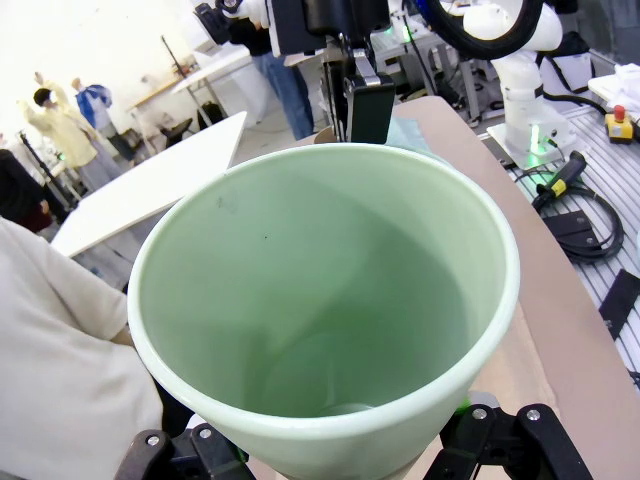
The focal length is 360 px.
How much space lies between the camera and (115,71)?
4310mm

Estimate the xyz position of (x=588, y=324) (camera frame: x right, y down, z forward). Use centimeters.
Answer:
(35.6, 10.4, 37.8)

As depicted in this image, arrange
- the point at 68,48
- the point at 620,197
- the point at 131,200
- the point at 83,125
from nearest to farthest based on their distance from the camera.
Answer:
the point at 620,197 → the point at 131,200 → the point at 83,125 → the point at 68,48

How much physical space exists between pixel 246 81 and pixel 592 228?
366.2 cm

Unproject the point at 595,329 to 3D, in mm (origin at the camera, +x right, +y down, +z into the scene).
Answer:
(362, 110, 369)

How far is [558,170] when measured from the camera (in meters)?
0.761

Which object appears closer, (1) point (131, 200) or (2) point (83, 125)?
(1) point (131, 200)

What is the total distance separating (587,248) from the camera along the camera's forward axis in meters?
0.581

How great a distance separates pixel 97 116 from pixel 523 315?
622.1cm

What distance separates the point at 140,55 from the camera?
4.133 meters

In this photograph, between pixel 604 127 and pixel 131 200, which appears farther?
pixel 131 200

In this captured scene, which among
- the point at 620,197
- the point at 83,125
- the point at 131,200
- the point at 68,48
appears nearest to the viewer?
the point at 620,197

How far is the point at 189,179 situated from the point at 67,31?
487.9cm

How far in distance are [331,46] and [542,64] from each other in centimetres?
220.3

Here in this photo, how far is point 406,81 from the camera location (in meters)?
2.456

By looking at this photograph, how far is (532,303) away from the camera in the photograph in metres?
0.438

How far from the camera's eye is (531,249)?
1.633 ft

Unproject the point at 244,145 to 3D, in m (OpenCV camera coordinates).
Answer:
(-0.686, -0.930, 3.257)

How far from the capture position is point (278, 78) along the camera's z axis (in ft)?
8.004

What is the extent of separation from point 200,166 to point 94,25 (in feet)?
14.867

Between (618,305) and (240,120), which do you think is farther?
(240,120)

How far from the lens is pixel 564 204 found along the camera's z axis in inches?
27.24

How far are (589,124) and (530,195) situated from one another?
404 millimetres
